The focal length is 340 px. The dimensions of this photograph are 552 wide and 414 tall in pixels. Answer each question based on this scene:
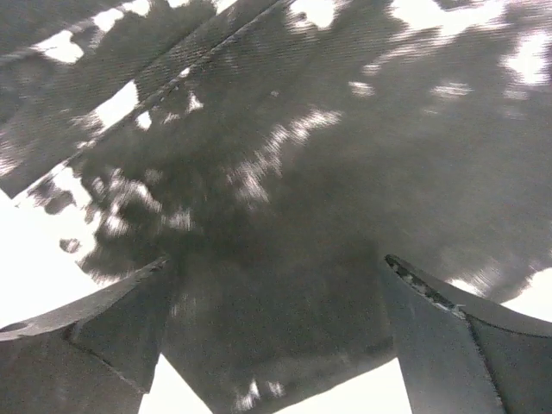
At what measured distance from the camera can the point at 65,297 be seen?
0.157 m

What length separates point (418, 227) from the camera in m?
0.145

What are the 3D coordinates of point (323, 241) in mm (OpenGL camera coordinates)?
(19, -14, -147)

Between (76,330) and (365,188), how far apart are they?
10.9 cm

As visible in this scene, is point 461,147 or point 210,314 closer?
point 461,147

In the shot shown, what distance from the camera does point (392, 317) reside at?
0.129 metres

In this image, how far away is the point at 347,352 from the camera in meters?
0.170

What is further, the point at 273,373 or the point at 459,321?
the point at 273,373

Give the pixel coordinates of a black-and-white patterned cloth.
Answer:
[285, 172]

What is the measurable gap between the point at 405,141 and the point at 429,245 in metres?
0.048

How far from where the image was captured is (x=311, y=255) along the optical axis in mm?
150

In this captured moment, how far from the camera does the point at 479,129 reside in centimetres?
13.1

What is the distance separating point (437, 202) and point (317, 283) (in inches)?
2.46

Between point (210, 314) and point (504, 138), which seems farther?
point (210, 314)

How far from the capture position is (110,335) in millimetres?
89

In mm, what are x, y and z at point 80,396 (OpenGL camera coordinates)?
(-45, -43, -76)

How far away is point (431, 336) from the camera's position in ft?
0.310

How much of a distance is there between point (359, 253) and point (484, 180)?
0.059 meters
